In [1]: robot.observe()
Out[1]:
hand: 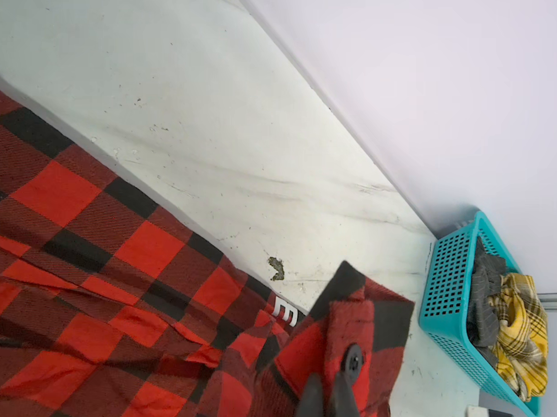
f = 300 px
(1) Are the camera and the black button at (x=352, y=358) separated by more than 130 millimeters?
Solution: No.
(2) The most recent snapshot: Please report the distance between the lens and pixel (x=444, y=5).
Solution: 364 millimeters or so.
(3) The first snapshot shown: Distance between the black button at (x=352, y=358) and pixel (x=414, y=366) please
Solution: Estimated: 517 millimeters.
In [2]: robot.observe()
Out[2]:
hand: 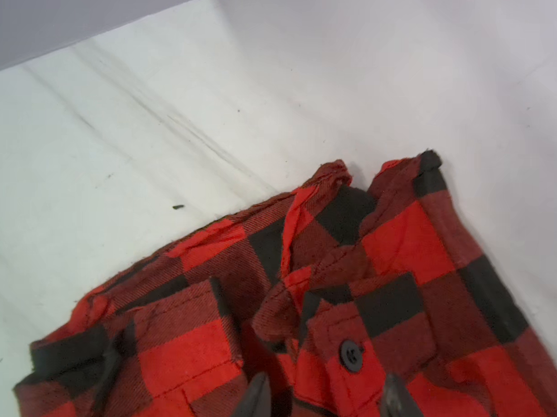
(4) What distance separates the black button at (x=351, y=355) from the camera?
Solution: Estimated at 131 millimeters.
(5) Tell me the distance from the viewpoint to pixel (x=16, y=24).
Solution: The camera is 245 millimeters from pixel (x=16, y=24).
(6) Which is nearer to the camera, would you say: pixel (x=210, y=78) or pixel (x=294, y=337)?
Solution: I'd say pixel (x=294, y=337).
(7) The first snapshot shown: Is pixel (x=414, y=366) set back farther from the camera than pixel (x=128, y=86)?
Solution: Yes.
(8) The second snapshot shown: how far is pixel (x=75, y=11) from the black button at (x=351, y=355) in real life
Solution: About 282 millimeters.
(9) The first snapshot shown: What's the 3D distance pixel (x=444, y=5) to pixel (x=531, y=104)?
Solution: Looks like 183 millimeters.
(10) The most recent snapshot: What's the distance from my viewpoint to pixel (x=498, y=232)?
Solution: Pixel (x=498, y=232) sits about 172 millimeters away.
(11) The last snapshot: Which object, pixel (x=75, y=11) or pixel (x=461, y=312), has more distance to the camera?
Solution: I'd go with pixel (x=75, y=11).
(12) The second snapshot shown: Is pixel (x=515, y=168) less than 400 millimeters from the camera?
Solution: Yes.
